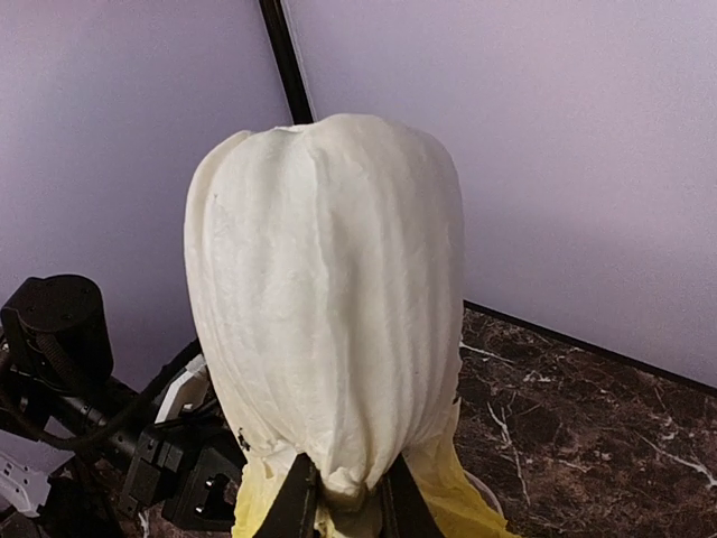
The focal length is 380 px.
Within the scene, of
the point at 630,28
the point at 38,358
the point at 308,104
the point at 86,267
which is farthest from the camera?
the point at 308,104

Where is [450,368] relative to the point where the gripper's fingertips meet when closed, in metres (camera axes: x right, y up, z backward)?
(0.023, 0.030, 0.011)

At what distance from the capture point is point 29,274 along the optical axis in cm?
47.6

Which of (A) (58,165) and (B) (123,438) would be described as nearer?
(B) (123,438)

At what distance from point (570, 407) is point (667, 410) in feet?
0.52

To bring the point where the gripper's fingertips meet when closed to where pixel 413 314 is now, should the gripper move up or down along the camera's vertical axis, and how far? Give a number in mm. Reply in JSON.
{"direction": "up", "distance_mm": 43}

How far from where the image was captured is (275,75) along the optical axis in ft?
2.33

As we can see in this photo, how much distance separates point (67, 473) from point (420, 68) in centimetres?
96.2

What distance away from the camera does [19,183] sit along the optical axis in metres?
0.43

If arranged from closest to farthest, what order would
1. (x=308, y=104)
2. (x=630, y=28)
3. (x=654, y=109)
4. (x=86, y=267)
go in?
(x=630, y=28), (x=654, y=109), (x=86, y=267), (x=308, y=104)

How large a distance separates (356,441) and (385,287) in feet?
0.10

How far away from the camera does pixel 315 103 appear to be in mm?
746

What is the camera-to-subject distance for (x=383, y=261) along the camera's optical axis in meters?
0.07

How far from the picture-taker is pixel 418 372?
0.07 metres

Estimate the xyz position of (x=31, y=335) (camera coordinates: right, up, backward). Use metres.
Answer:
(-0.180, -0.037, -0.165)

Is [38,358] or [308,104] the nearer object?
[38,358]

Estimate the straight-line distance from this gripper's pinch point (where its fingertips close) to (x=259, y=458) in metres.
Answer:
0.02

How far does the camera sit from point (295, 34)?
0.67 m

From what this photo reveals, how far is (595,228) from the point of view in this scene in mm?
470

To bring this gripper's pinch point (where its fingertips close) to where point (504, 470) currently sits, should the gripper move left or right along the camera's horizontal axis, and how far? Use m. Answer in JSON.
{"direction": "right", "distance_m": 0.202}

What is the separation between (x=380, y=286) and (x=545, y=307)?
2.073 ft

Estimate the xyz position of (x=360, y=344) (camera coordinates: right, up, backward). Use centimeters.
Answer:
(0.2, -1.4, -7.0)

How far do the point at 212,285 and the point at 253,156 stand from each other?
27 millimetres

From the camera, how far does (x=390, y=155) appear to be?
0.07 m

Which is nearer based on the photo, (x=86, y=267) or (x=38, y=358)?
(x=38, y=358)

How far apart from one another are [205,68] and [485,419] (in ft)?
2.45

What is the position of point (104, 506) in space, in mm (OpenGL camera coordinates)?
(-401, -389, -461)
